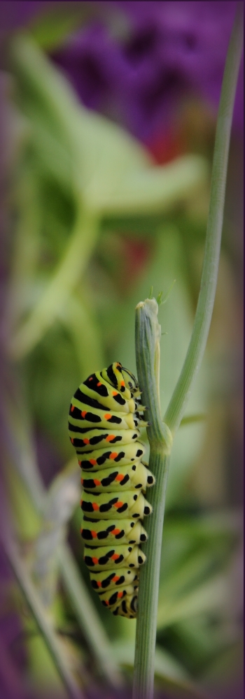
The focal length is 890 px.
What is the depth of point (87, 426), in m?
0.132
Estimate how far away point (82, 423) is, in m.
0.131
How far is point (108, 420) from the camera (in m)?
0.134
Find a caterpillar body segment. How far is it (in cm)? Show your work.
Position in the image: (113, 484)
Opposite edges: (110, 364), (119, 614)
Size in pixels = √((119 - 110)² + (614 - 364)²) = 250 px
True size ≈ 3.7 cm
Distance = focal length · true size / size in pixels = 890 · 3.7 / 250 = 13.2 cm
